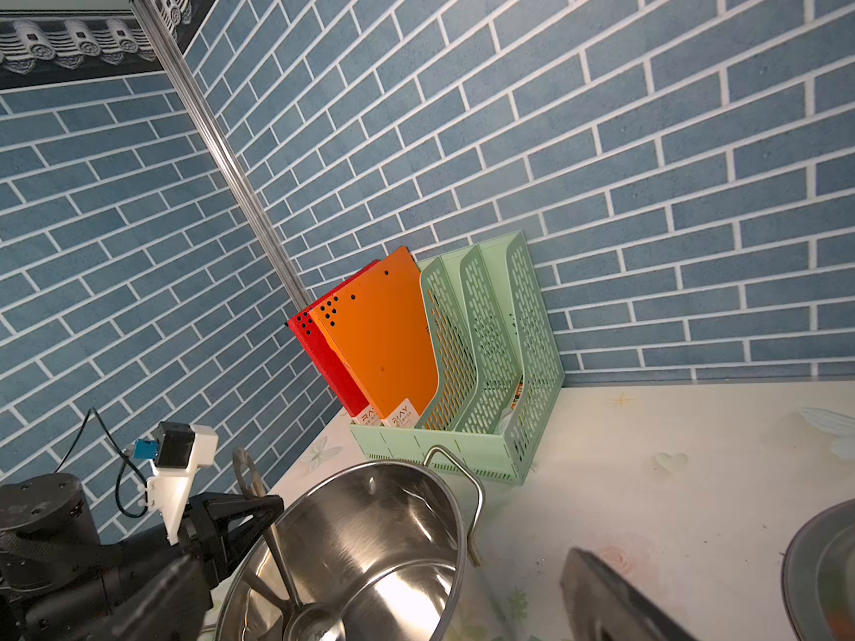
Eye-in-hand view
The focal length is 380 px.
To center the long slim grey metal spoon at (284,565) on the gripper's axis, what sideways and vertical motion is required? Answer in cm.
The in-plane displacement from the gripper axis to the long slim grey metal spoon at (284,565) amounts to 10.5 cm left and 31.7 cm down.
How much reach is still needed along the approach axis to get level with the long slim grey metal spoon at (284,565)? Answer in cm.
Looks like 23.0 cm.
